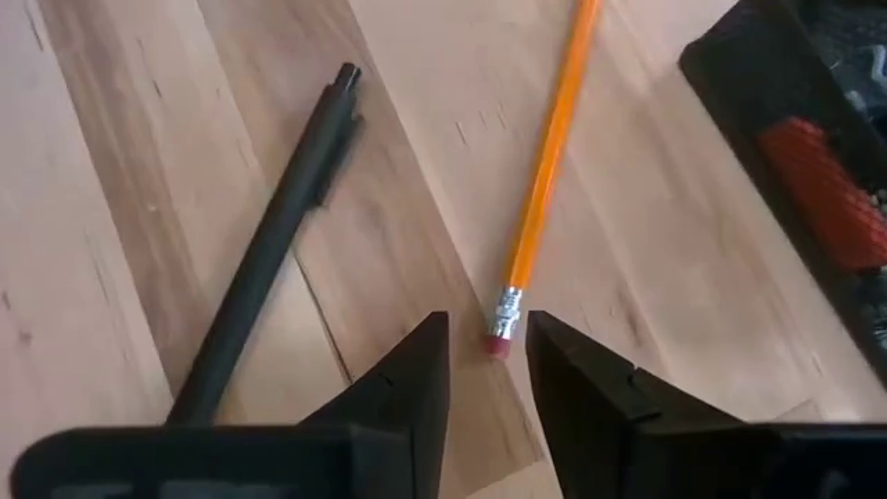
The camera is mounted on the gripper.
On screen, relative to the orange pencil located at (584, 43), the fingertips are lower.
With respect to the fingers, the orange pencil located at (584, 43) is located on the right.
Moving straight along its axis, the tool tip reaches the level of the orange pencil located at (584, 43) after 6 cm.
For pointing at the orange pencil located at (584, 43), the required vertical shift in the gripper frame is up.
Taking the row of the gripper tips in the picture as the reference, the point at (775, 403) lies below it.
